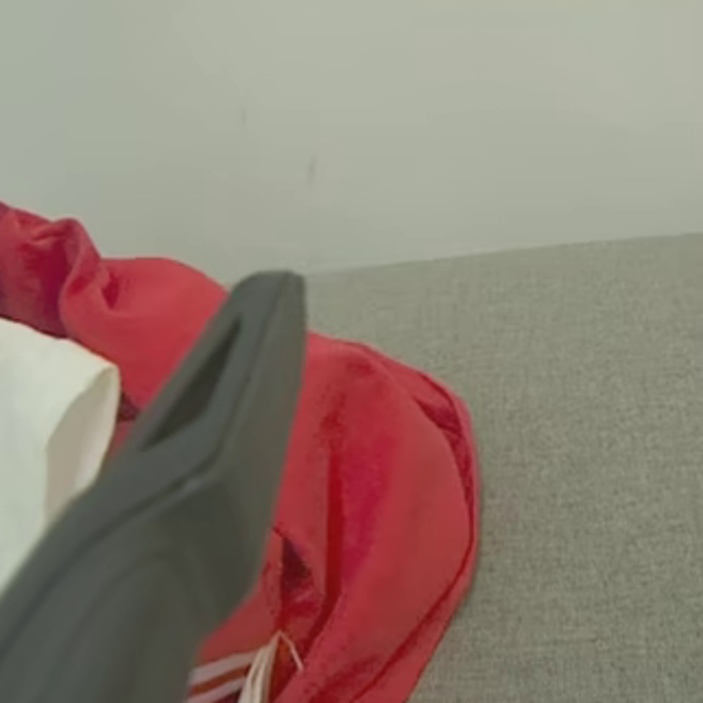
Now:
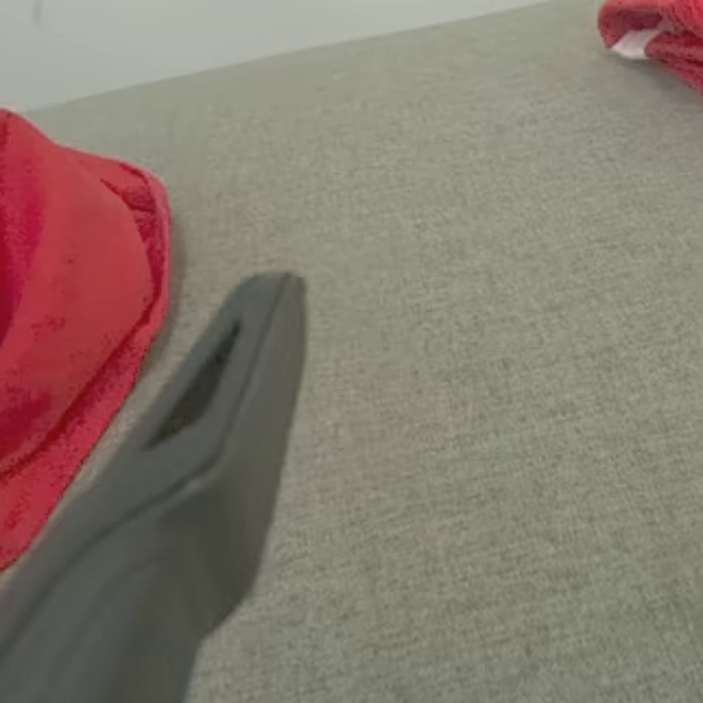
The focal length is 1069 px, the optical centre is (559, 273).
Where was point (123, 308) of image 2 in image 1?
[446, 560]
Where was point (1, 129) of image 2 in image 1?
[356, 370]
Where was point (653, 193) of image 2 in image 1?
out of view
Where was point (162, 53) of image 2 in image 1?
[424, 224]
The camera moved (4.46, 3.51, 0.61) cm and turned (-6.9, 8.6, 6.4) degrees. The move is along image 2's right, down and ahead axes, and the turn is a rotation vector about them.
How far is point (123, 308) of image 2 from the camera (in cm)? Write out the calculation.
Match in image 1: (446, 560)
Lens distortion: small
Without the rotation = (446, 560) rotated by (6.9, -8.6, -6.4) degrees = (311, 451)
Shift in x = 311 - 123 = 188 px
Pixels from centre = 311 - 559 = -248 px
Depth = (focal length * move right - pixels from centre * move ahead) / shift = (1069 * 4.46 - (-248) * 0.61) / 188 = (4767.74 - (-151.28)) / 188 = 4919.02 / 188 = 26.2 cm
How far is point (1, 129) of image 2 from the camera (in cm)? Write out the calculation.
Match in image 1: (356, 370)
Lens distortion: small
Without the rotation = (356, 370) rotated by (6.9, -8.6, -6.4) degrees = (191, 274)
Shift in x = 191 - 1 = 190 px
Pixels from centre = 191 - 559 = -368 px
Depth = (focal length * move right - pixels from centre * move ahead) / shift = (1069 * 4.46 - (-368) * 0.61) / 190 = (4767.74 - (-224.48)) / 190 = 4992.22 / 190 = 26.3 cm
